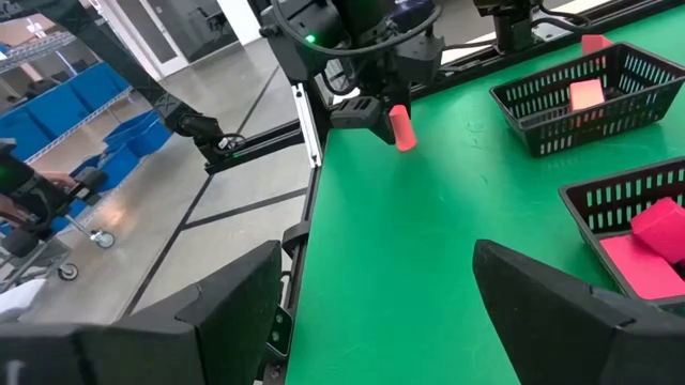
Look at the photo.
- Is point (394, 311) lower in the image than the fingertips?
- Yes
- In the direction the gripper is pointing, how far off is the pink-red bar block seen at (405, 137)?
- 37.9 centimetres
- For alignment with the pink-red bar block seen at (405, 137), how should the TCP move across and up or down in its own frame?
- Right by 7.5 centimetres, down by 4.0 centimetres
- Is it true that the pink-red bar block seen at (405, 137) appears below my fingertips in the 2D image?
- No
